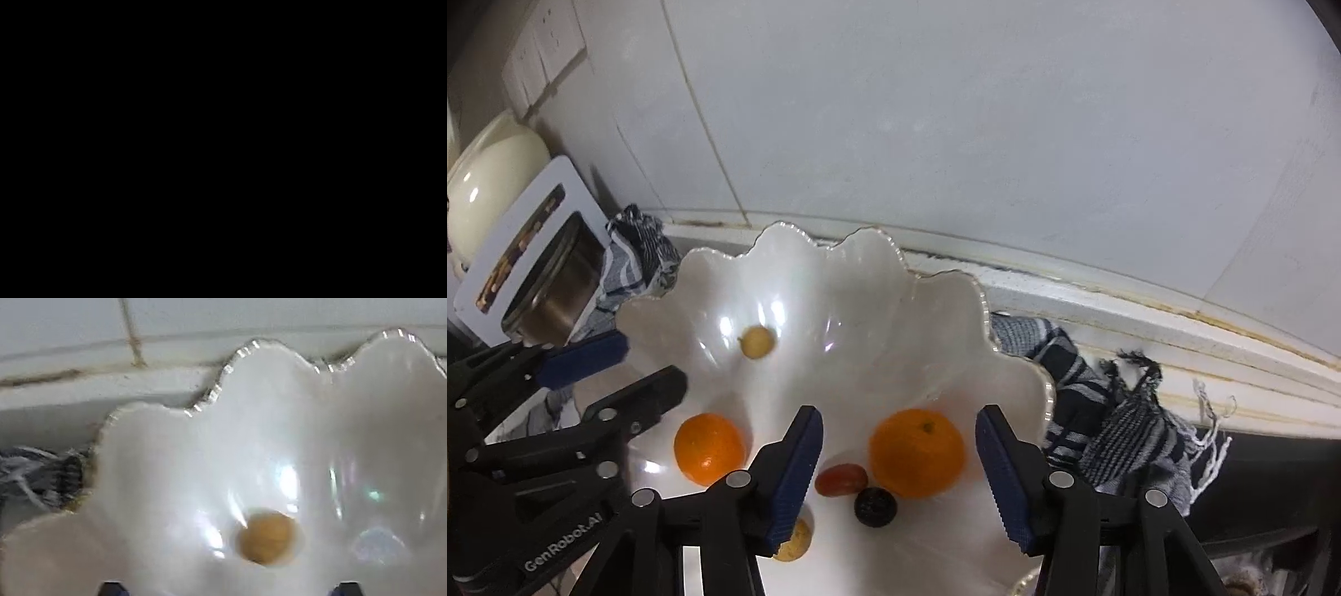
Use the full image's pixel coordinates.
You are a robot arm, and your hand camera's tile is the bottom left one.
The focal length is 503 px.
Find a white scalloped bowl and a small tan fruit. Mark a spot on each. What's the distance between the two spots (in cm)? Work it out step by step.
White scalloped bowl: pixel (301, 435), depth ≈ 21.0 cm
Small tan fruit: pixel (268, 539), depth ≈ 21.0 cm
Gap across the image ≈ 4.6 cm
Depth gap = 21.0 - 21.0 = 0.0 cm
Distance = sqrt(gap across the image^2 + depth gap^2) = sqrt(4.6^2 + 0.0^2) = 4.6 cm
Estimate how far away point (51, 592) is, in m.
0.158
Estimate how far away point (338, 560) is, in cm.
21.2
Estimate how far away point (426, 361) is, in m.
0.205
